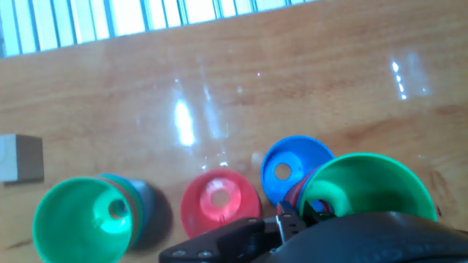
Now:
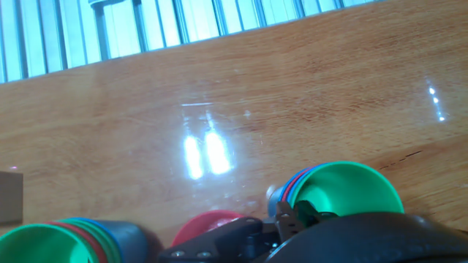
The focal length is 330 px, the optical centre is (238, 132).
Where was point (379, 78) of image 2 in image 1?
[351, 62]
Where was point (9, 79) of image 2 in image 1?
[24, 52]
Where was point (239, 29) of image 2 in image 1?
[233, 13]
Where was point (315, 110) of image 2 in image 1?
[297, 88]
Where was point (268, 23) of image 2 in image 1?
[259, 9]
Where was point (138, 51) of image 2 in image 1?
[142, 30]
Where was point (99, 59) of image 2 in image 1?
[107, 36]
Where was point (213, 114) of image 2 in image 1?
[210, 89]
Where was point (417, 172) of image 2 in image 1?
[376, 142]
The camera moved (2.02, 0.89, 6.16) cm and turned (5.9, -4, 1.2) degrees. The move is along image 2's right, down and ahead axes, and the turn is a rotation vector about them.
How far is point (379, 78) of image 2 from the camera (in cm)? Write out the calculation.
Same point in image 1: (351, 62)
Lens distortion: small
With the camera's turn undone = (351, 62) rotated by (-5.9, 4, -1.2) degrees = (374, 93)
Shift in y = 93 - 78 = 15 px
Pixels from centre = 93 - 132 = -39 px
Depth = (focal length * move down - pixels from centre * move ahead) / shift = (330 * 0.89 - (-39) * 6.16) / 15 = (293.7 - (-240.24)) / 15 = 533.94 / 15 = 35.6 cm
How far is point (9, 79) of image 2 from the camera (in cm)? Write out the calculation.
Same point in image 1: (24, 52)
Lens distortion: small
With the camera's turn undone = (24, 52) rotated by (-5.9, 4, -1.2) degrees = (58, 94)
Shift in x = 58 - 9 = 49 px
Pixels from centre = 58 - 238 = -180 px
Depth = (focal length * move right - pixels from centre * move ahead) / shift = (330 * 2.02 - (-180) * 6.16) / 49 = (666.6 - (-1108.8)) / 49 = 1775.4 / 49 = 36.2 cm
